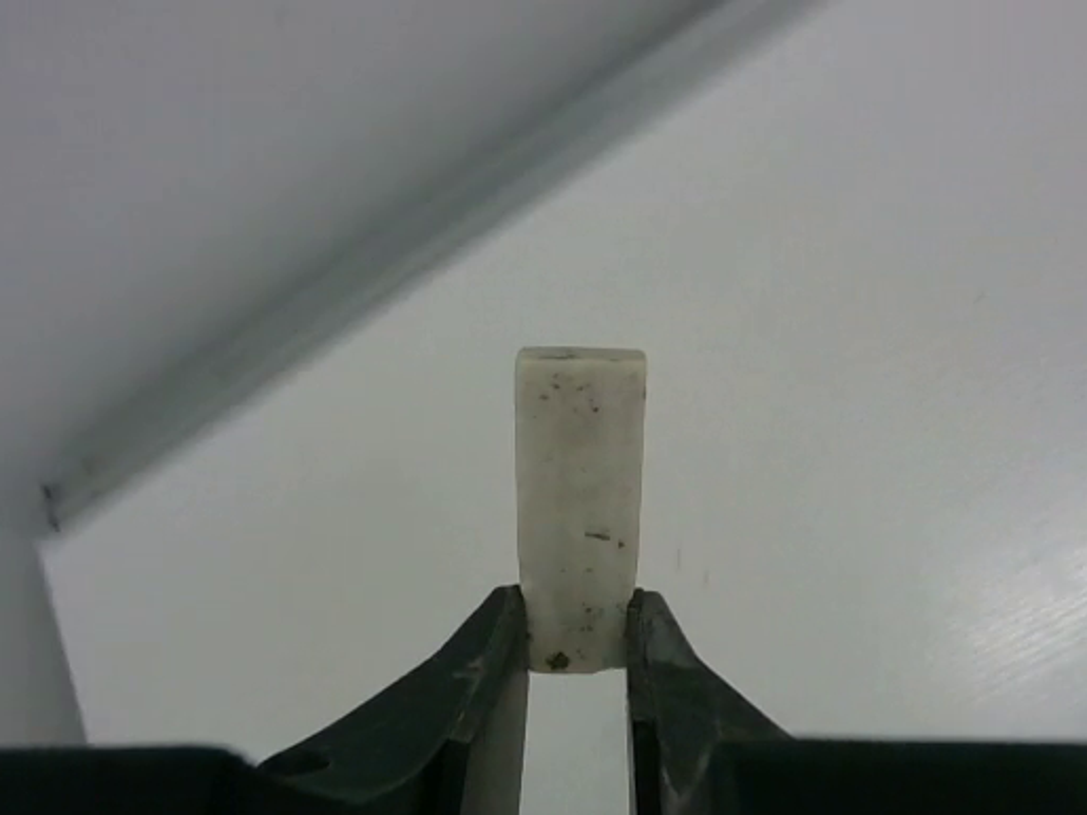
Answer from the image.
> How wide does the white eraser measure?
19mm.
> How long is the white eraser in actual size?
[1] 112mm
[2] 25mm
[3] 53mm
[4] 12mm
3
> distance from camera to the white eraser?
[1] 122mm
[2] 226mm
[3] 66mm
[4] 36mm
1
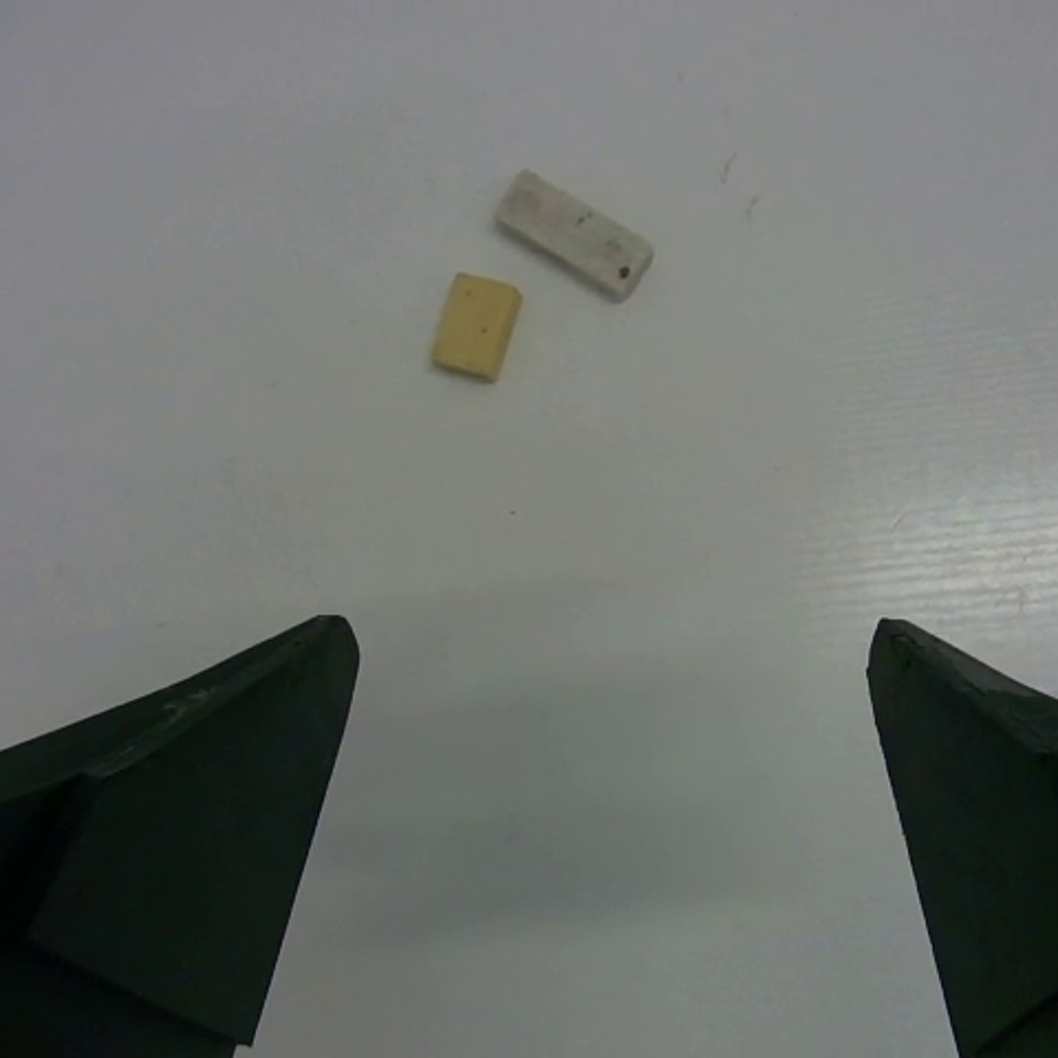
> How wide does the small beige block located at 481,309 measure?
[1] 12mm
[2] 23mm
2
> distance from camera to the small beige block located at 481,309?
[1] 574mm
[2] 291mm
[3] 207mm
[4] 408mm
2
